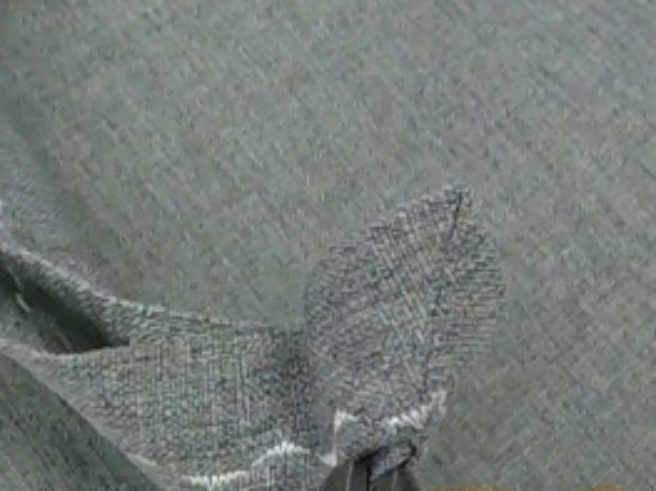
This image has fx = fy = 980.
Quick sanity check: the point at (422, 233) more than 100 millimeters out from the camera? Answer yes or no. Yes.
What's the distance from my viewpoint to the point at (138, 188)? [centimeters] About 26.9 centimeters.
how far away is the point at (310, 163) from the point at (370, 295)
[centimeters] About 13.2 centimeters.
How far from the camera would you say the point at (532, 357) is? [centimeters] About 25.1 centimeters.
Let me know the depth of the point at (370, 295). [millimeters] About 147 millimeters.
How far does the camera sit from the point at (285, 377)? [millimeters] About 159 millimeters.
